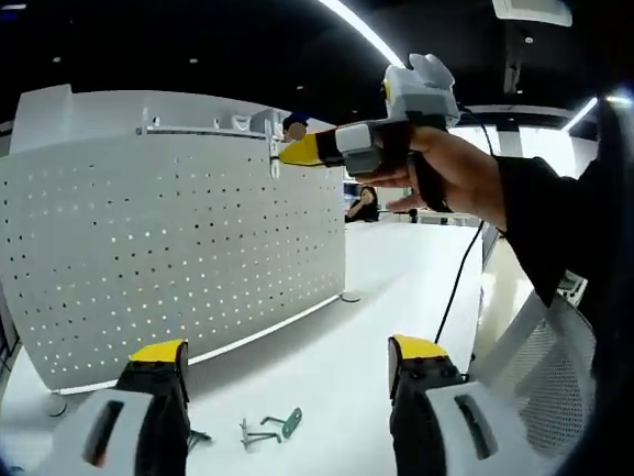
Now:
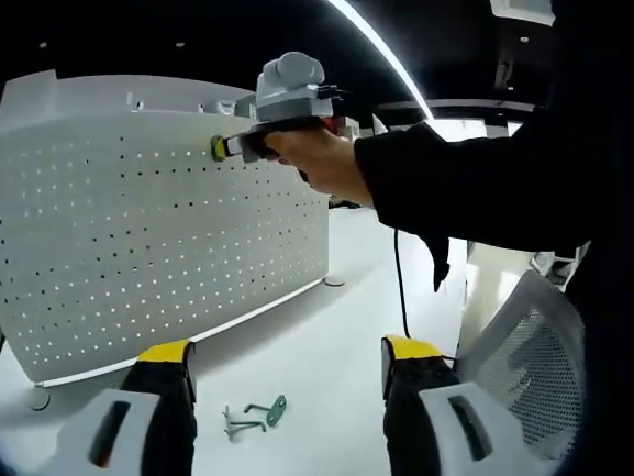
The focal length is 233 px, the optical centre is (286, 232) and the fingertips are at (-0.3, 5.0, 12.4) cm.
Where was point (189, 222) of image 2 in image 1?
[210, 242]
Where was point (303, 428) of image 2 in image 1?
[317, 439]
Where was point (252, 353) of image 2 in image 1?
[270, 368]
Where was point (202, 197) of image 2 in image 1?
[222, 217]
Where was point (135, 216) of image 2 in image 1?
[157, 236]
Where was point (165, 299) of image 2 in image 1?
[185, 315]
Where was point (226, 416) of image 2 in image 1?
[243, 428]
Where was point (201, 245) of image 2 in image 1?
[221, 264]
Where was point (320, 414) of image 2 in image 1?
[334, 426]
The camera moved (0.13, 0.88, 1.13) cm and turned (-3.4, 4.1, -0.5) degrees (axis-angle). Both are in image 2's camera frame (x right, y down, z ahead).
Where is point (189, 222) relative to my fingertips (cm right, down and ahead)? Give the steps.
In image 1: (210, 242)
Lens distortion: small
Without the rotation = (210, 242) rotated by (3.4, -4.1, 0.5) degrees = (191, 227)
Disparity in y = 227 - 222 = 5 px, too small to triangulate
Depth by eye: about 32.9 cm
Right of the camera: about -14.6 cm
Down from the camera: about -1.4 cm
Offset = (right, down, depth) - fingertips = (-14.6, -1.4, 32.9) - (-0.3, 5.0, 12.4) = (-14.3, -6.4, 20.5) cm
Between the fingers? no
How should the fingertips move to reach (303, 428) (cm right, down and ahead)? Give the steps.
In image 1: (317, 439)
Lens distortion: too large to triangulate
Depth by eye: about 19.0 cm
Right of the camera: about 1.9 cm
Down from the camera: about 21.8 cm
Offset = (right, down, depth) - fingertips = (1.9, 21.8, 19.0) - (-0.3, 5.0, 12.4) = (2.2, 16.8, 6.6) cm
Between the fingers? no
